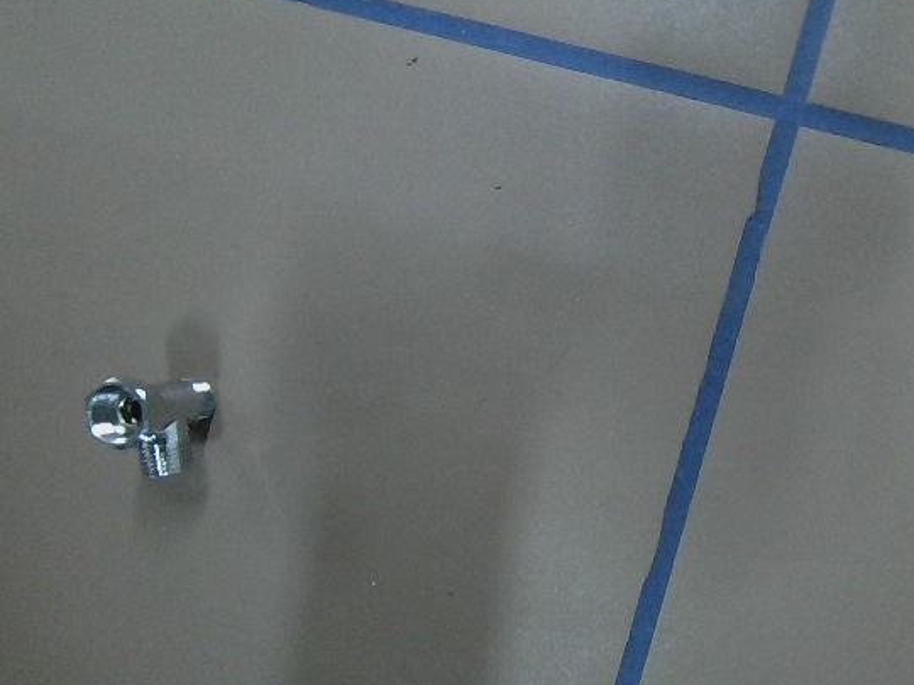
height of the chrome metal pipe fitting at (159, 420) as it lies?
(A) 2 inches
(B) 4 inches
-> (A) 2 inches
